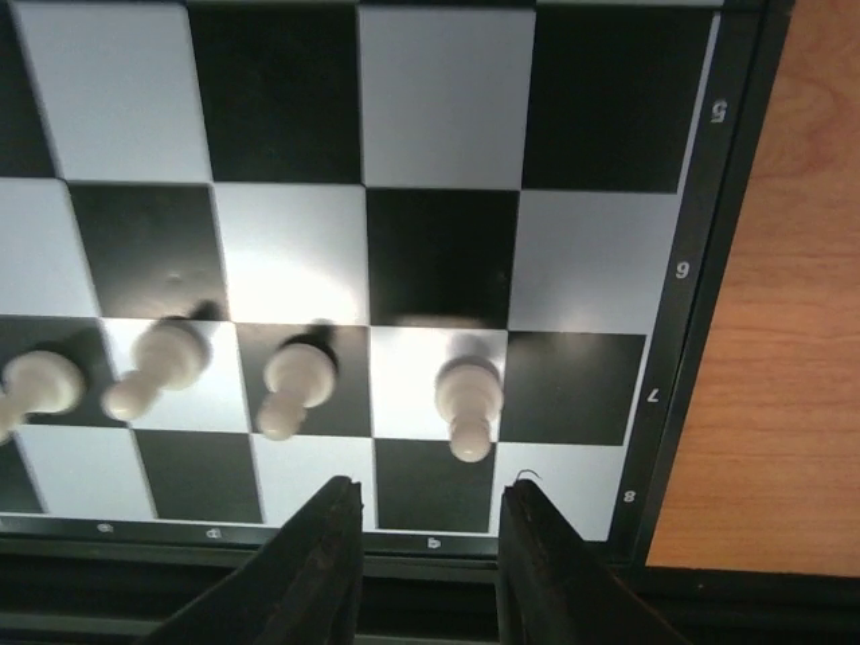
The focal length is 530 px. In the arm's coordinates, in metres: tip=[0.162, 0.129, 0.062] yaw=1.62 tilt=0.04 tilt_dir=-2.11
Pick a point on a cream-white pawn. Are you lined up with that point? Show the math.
Cream-white pawn: pixel (300, 375)
Spot straight below the gripper: (441, 418)
Offset right in the picture: about -0.032 m
Offset up in the picture: about 0.011 m
Picture right, in the arm's axes = (cos(yaw), sin(yaw)) = (cos(1.62), sin(1.62)) = (-0.049, 0.999)
Picture up, in the arm's axes = (-sin(yaw), cos(yaw)) = (-0.999, -0.049)
Move = offset right * picture right + offset up * picture up = -0.032 * (-0.049, 0.999) + 0.011 * (-0.999, -0.049) = (-0.009, -0.033) m
Goal = tip + move = (0.162, 0.129) + (-0.009, -0.033) = (0.153, 0.096) m
Length of the move = sqrt((-0.009)^2 + (-0.033)^2) = 0.034 m
Lined up (within 0.02 m)? 0.034 >= 0.02, so no
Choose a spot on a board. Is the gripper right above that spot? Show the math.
Board: pixel (419, 187)
Spot straight below the gripper: (441, 418)
Offset right in the picture: about -0.006 m
Offset up in the picture: about 0.050 m
Picture right, in the arm's axes = (cos(yaw), sin(yaw)) = (cos(1.62), sin(1.62)) = (-0.049, 0.999)
Picture up, in the arm's axes = (-sin(yaw), cos(yaw)) = (-0.999, -0.049)
Move = offset right * picture right + offset up * picture up = -0.006 * (-0.049, 0.999) + 0.050 * (-0.999, -0.049) = (-0.050, -0.008) m
Goal = tip + move = (0.162, 0.129) + (-0.050, -0.008) = (0.112, 0.121) m
Length of the move = sqrt((-0.050)^2 + (-0.008)^2) = 0.051 m
Lined up (within 0.02 m)? 0.051 >= 0.02, so no
